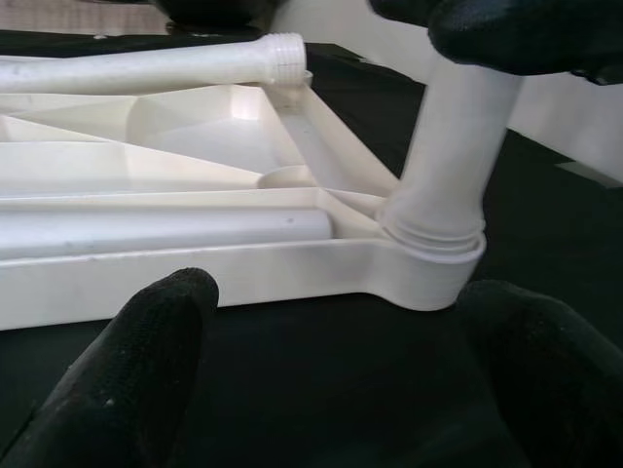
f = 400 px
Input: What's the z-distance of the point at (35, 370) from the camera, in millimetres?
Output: 163
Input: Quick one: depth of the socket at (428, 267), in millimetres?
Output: 194
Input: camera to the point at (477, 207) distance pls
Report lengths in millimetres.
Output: 186
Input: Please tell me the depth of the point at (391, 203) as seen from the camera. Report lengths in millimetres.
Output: 193
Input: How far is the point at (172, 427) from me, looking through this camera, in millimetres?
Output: 69
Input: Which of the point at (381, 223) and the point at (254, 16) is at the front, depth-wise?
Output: point at (381, 223)
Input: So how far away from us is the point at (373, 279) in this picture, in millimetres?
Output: 209
